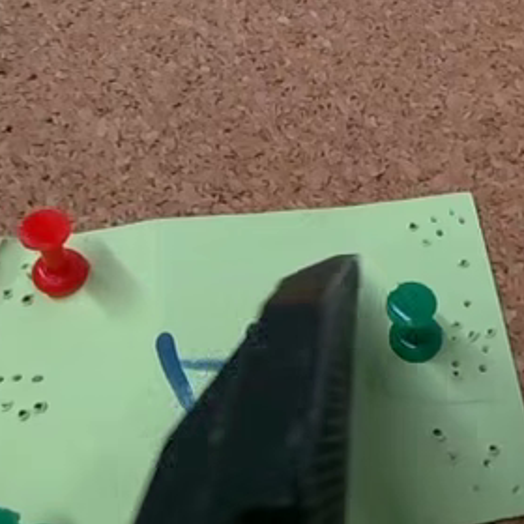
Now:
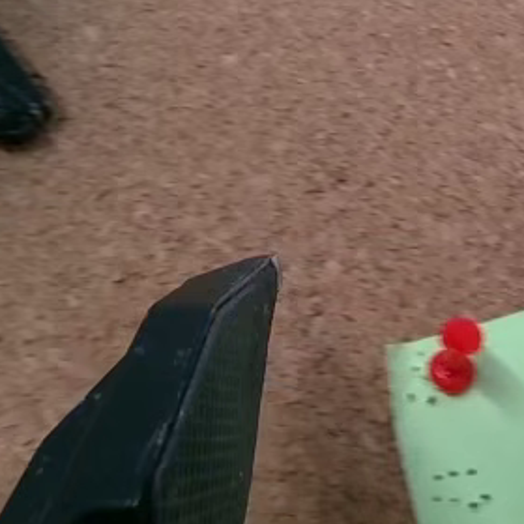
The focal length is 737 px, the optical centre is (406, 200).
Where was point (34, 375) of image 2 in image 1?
out of view
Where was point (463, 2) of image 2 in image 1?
out of view
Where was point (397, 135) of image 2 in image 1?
[78, 27]
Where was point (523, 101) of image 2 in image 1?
out of view
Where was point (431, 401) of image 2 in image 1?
[26, 299]
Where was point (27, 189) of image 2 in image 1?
out of view
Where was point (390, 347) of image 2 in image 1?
out of view
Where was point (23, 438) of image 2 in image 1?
out of view
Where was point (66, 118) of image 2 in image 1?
out of view
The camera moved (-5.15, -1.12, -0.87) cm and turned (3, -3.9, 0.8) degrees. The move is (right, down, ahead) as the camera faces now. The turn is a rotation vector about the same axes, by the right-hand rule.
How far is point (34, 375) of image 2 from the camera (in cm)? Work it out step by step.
Same point in image 1: out of view, so can't triangulate
Estimated depth ≈ 12.2 cm
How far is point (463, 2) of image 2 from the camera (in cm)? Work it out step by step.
Same point in image 1: out of view, so can't triangulate
Estimated depth ≈ 17.8 cm
